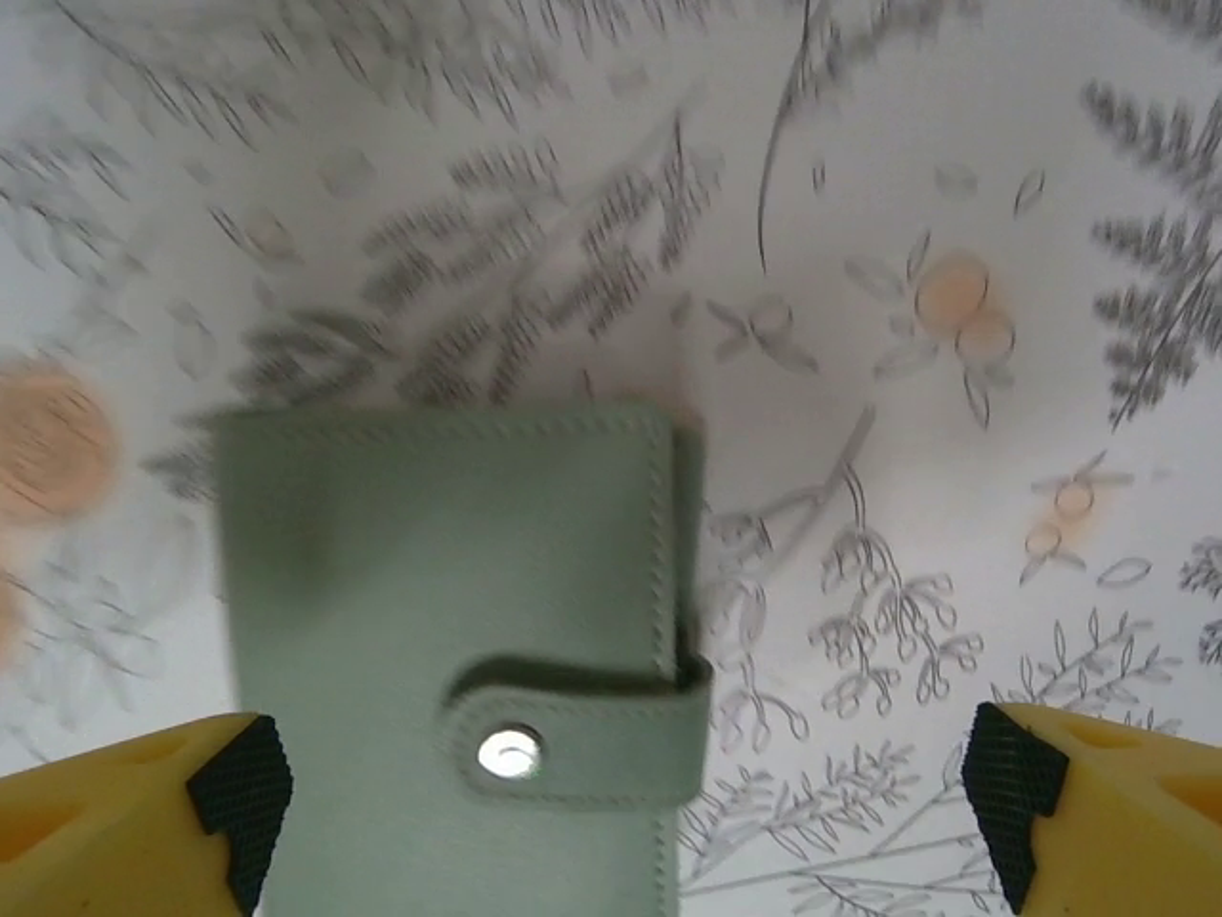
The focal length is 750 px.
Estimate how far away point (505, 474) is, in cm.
11.7
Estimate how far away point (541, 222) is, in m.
0.121
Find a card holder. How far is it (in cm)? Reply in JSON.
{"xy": [449, 612], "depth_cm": 12.2}
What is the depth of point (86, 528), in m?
0.133
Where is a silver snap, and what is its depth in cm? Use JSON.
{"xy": [508, 753], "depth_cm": 12.3}
